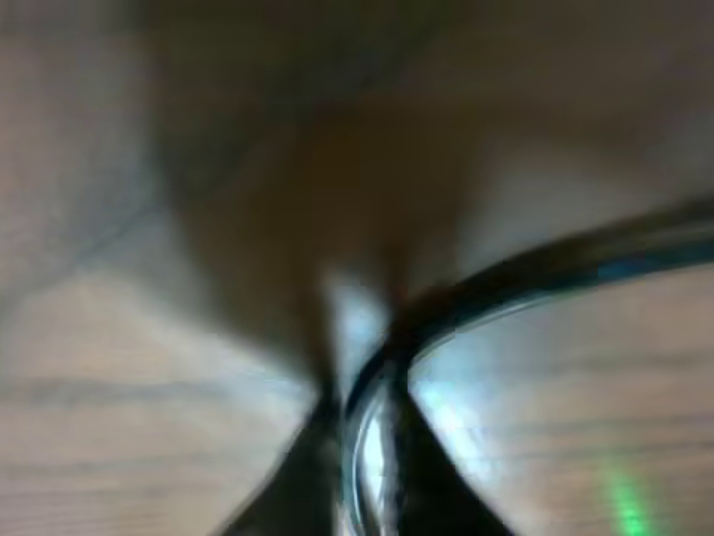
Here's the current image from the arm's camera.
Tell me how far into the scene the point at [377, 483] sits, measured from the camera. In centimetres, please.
10.6
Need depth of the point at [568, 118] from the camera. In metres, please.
0.063
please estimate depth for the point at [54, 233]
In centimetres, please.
7.4
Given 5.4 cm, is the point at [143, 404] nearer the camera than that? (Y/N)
N.
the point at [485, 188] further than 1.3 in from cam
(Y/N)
Y.
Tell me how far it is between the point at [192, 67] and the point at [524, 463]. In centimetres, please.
10.0
